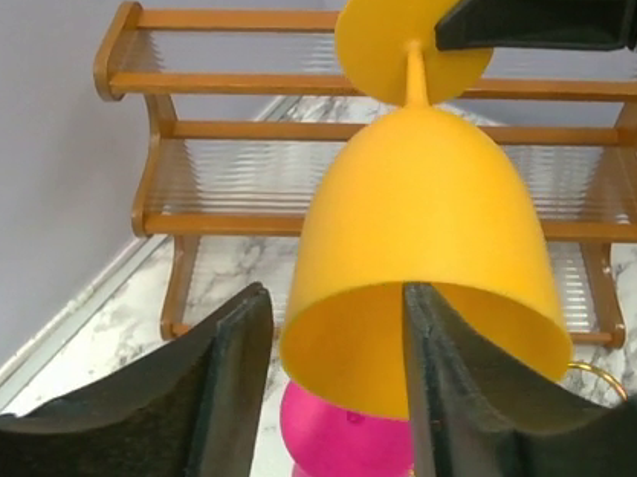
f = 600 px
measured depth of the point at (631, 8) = 23.2 cm.
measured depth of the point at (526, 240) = 17.0 cm.
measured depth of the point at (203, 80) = 48.1 cm.
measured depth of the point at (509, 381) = 8.3 cm.
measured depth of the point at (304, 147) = 82.7 cm.
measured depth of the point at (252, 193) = 78.3 cm.
